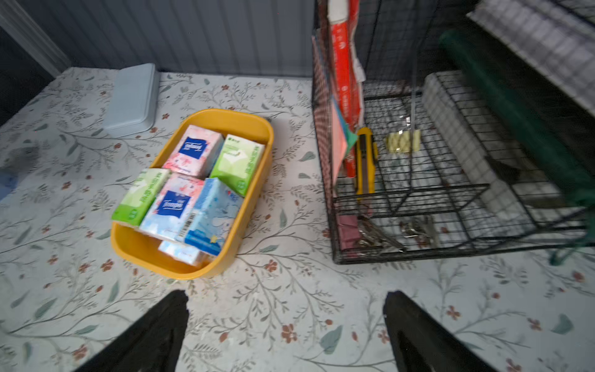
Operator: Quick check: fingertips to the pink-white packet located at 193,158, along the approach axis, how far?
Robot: 20.9 cm
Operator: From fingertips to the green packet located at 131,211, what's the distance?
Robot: 24.8 cm
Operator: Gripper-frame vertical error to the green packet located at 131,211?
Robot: Down: 5.4 cm
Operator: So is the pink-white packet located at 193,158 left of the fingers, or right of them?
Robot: Left
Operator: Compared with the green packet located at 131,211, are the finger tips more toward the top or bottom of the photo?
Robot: Bottom
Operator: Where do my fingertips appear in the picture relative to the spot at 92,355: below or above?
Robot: Above
